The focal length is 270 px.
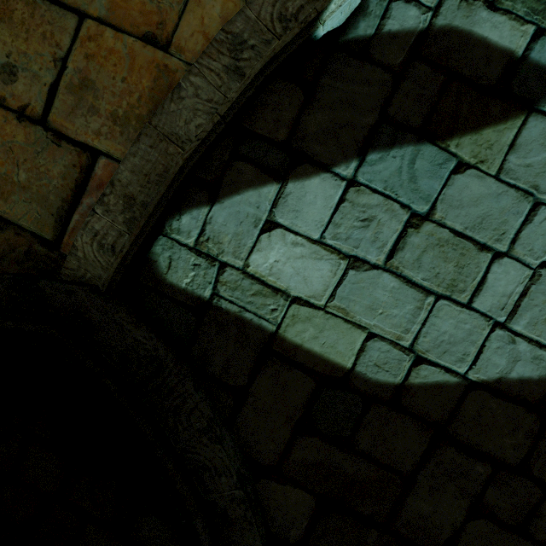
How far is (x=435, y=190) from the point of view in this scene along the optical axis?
1646 mm

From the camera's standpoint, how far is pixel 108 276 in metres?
1.71

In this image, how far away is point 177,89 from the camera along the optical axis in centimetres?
162

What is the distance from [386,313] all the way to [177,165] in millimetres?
1570

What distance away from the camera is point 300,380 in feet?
5.87

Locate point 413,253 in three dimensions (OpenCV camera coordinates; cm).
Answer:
(86, -12, 168)

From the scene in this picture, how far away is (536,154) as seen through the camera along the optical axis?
160 centimetres

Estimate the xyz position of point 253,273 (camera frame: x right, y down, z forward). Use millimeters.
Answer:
(-123, 3, 1754)

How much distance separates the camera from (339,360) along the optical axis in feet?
5.80

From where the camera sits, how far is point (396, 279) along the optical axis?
5.57 feet

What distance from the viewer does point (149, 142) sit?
1.65 meters

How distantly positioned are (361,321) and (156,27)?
2.16 meters

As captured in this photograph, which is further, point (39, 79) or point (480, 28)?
point (39, 79)

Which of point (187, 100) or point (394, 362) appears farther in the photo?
point (394, 362)

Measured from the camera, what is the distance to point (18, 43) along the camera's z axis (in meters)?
1.68

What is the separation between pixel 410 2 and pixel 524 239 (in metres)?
1.53

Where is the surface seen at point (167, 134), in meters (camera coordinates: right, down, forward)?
(-0.63, -0.83, 1.64)

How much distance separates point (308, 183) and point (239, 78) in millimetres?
723

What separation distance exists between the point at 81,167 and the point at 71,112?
13.4 inches

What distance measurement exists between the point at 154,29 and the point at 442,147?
1850mm
